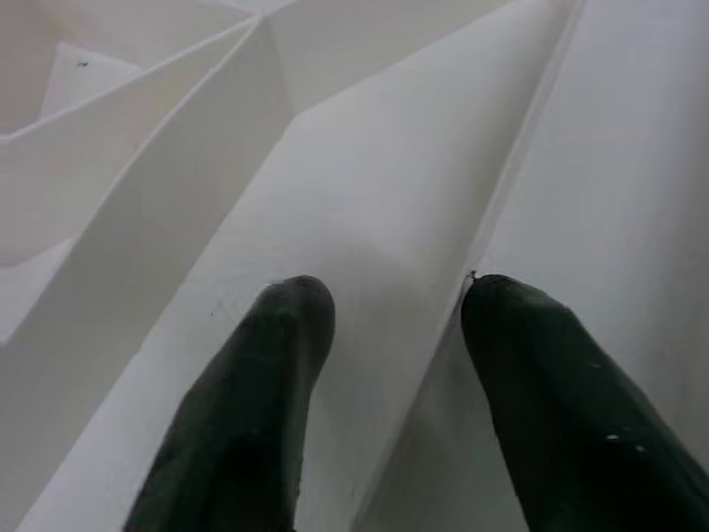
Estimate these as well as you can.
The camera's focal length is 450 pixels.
point (327,233) depth from viewpoint (mm):
139
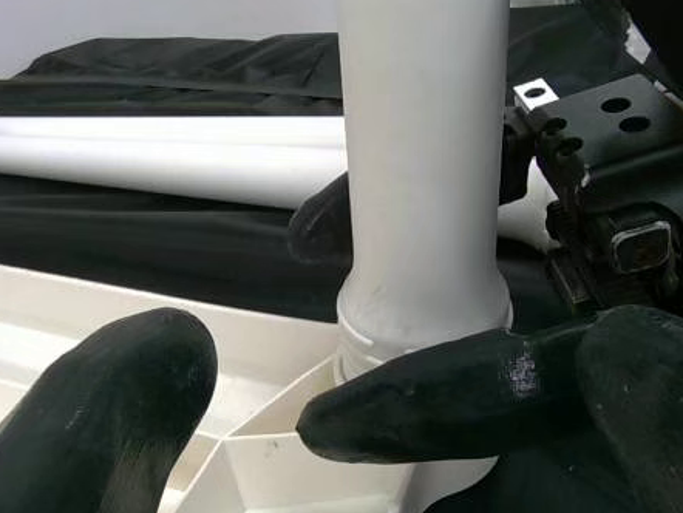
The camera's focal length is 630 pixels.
point (493,203) depth from viewpoint (mm):
153
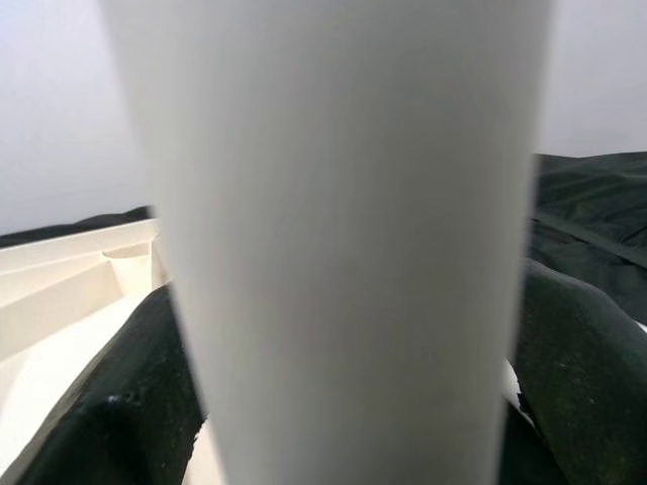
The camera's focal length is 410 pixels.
point (190,412) depth from viewpoint (mm):
66
